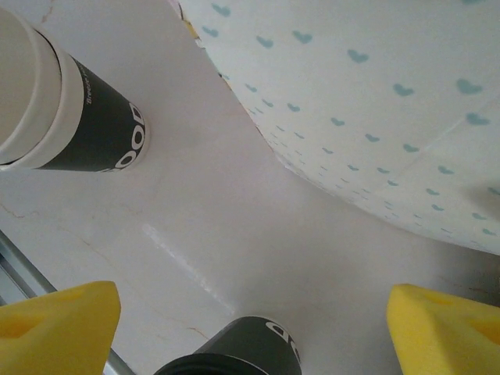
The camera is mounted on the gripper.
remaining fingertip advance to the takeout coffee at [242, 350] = 31 millimeters
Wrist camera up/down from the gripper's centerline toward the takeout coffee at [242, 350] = down
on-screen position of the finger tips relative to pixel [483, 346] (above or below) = above
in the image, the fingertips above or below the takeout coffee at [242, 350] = above
